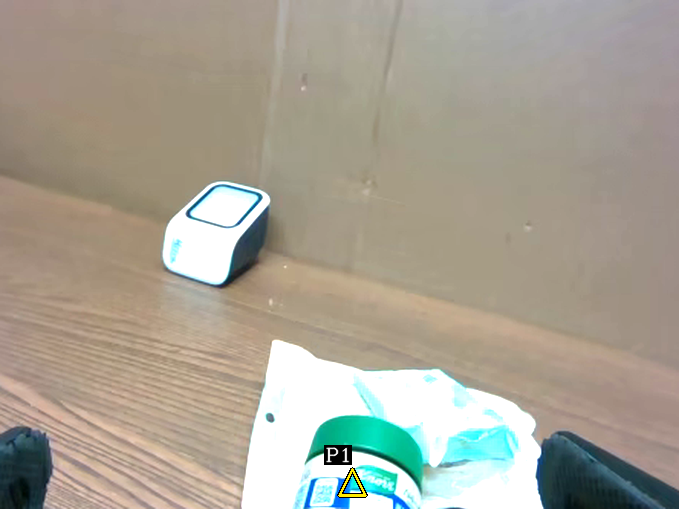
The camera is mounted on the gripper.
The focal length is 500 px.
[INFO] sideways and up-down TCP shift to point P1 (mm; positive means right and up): [+24, -123]
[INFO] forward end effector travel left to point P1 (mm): 107
